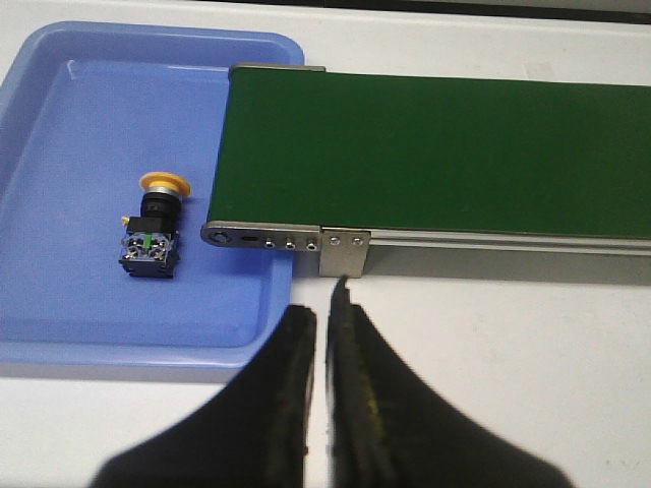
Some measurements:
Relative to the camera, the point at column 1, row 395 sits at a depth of 33 cm.
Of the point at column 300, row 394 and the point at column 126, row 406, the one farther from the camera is the point at column 126, row 406.
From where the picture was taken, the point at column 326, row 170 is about 36 cm away.
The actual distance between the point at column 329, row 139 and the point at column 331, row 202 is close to 6 cm.
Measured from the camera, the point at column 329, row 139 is 37 cm away.
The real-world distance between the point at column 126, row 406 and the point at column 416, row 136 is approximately 28 cm.
